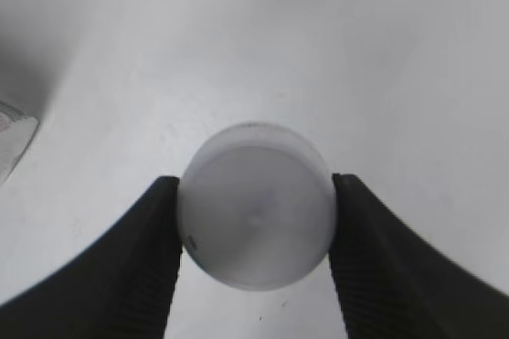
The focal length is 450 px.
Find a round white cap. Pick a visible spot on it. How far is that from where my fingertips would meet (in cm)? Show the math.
Where the fingertips would meet: pixel (257, 209), depth ≈ 12.1 cm
Round white cap: pixel (257, 205), depth ≈ 10.6 cm
Ahead = object depth - fingertip depth = 10.6 - 12.1 = -1.5 cm
Right of the fingertips ≈ 0.0 cm
Down from the fingertips ≈ -0.4 cm
Total distance = sqrt(ahead^2 + right^2 + down^2) = sqrt((-1.5)^2 + 0.0^2 + (-0.4)^2) = 1.6 cm
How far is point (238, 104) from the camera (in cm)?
27.6
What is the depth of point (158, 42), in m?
0.266
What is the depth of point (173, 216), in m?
0.105
